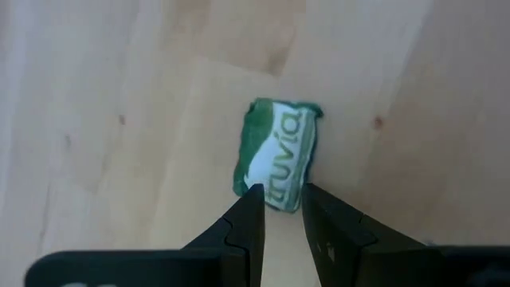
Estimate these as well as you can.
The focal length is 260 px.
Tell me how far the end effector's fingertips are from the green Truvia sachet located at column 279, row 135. Approx. 2.4 centimeters
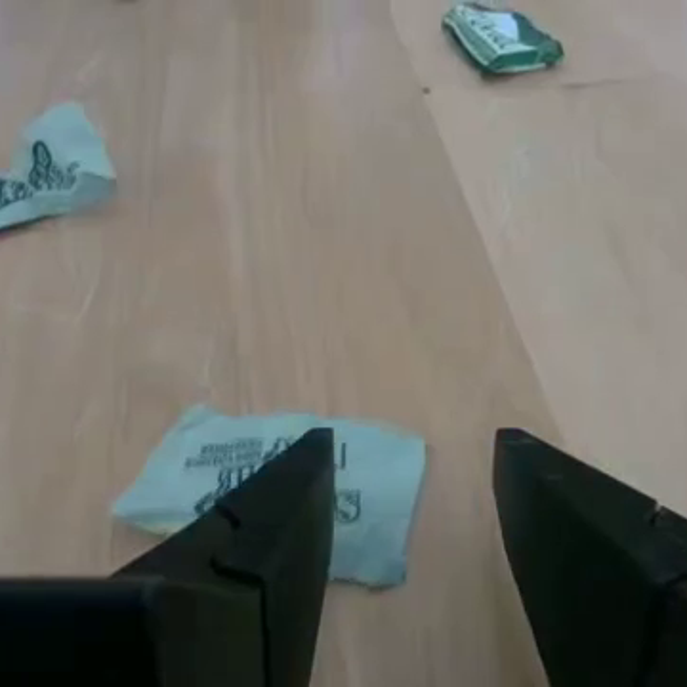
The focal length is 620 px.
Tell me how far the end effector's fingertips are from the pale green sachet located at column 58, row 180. Approx. 14.4 centimeters
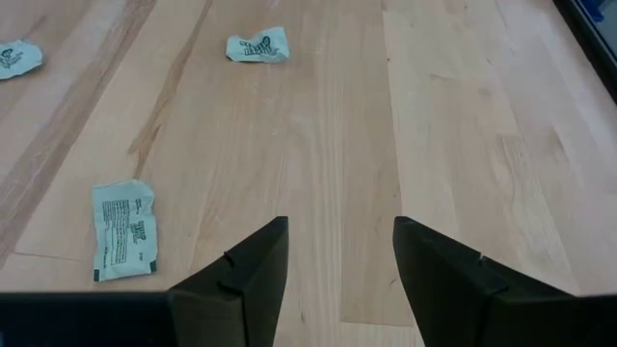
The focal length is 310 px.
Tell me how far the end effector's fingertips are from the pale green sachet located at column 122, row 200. Approx. 15.0 centimeters
